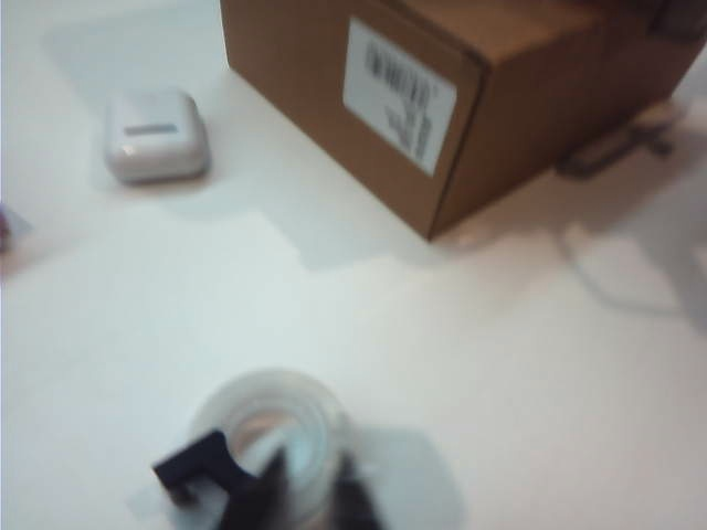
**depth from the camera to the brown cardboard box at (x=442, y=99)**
Depth: 0.185 meters.

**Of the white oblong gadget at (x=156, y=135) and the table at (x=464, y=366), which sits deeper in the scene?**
That would be the white oblong gadget.

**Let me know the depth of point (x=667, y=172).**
Looks like 0.302 meters.

